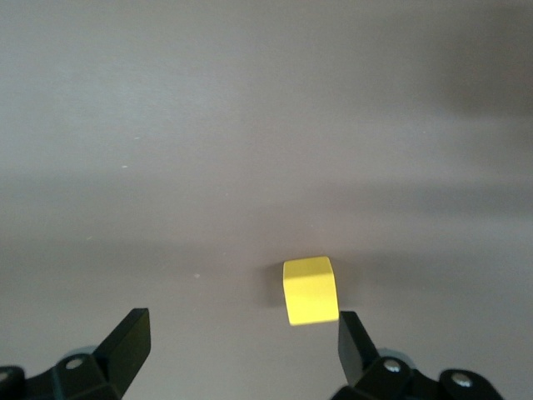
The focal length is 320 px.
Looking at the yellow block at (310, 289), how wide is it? about 47 mm
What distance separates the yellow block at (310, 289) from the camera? about 303 mm
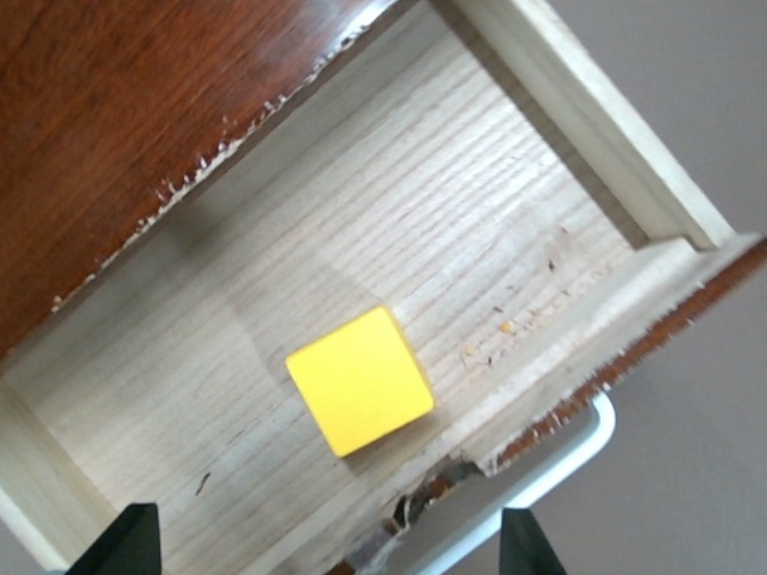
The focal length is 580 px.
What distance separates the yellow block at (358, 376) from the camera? about 246 mm
